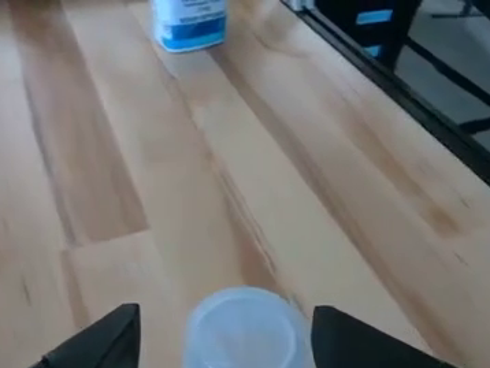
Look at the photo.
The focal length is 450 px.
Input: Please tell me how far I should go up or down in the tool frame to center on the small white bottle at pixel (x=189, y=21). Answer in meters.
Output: 0.101 up
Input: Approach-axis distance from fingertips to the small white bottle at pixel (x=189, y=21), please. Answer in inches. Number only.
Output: 9.8
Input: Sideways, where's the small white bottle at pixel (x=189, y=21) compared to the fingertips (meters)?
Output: 0.015 left
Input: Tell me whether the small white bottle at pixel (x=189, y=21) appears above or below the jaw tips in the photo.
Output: above
